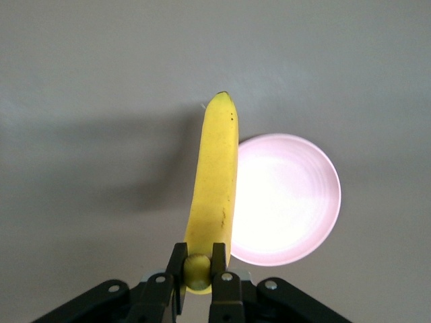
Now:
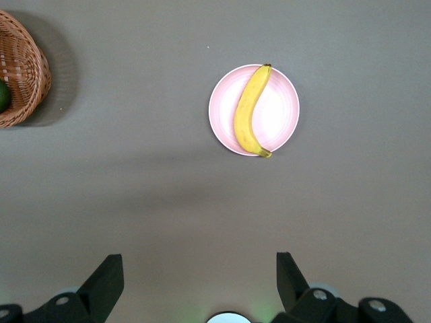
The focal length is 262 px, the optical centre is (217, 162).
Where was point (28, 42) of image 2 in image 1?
out of view
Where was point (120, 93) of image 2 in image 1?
[53, 170]
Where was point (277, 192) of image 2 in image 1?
hidden
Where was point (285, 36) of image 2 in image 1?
[321, 95]
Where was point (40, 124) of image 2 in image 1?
out of view
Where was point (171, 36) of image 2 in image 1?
[142, 83]
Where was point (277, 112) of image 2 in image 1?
[302, 205]
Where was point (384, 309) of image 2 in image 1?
on the gripper
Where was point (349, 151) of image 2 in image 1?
[393, 256]
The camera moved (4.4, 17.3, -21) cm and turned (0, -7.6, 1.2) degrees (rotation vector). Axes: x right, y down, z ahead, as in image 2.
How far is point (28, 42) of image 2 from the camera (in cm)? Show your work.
In image 1: out of view, so can't triangulate
Depth ≈ 52.0 cm
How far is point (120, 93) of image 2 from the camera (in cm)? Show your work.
In image 1: (53, 170)
Lens distortion: small
Without the rotation = (53, 170) rotated by (0, 7.6, -1.2) degrees = (98, 172)
Disparity in y = 172 − 93 = 79 px
Pixels from centre = 172 − 162 = 10 px
Depth = (focal length × move down − pixels from centre × move ahead) / disparity = (262 × 17.3 − 10 × (-21)) / 79 = (4532.6 − (-210)) / 79 = 4742.6 / 79 = 60.0 cm
